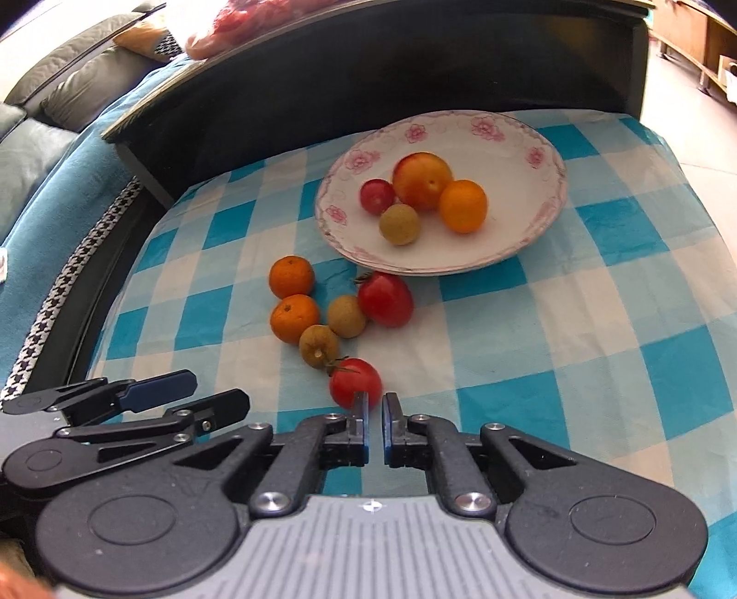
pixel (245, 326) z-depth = 250 millimetres
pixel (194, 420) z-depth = 141 millimetres
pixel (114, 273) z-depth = 402 millimetres
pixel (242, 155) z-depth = 365 millimetres
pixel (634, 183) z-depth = 196 millimetres
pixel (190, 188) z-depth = 404 millimetres
